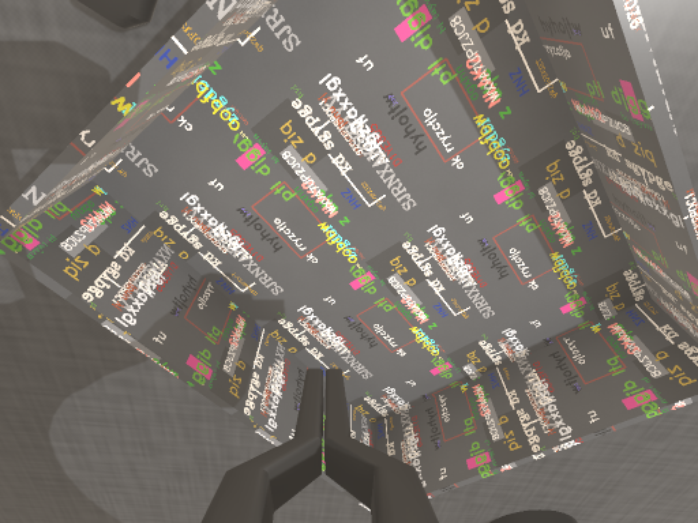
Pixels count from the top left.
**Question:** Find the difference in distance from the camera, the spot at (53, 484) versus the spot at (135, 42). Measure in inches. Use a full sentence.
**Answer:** With the spot at (135, 42) set to zero depth, the spot at (53, 484) sits at 6.5 in.

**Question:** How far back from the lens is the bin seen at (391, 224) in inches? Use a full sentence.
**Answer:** The camera's distance to the bin seen at (391, 224) comes out to 7.3 in.

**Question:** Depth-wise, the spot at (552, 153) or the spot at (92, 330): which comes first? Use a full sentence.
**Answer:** Measured from the camera, the closer of the spot at (552, 153) and the spot at (92, 330) is the spot at (552, 153).

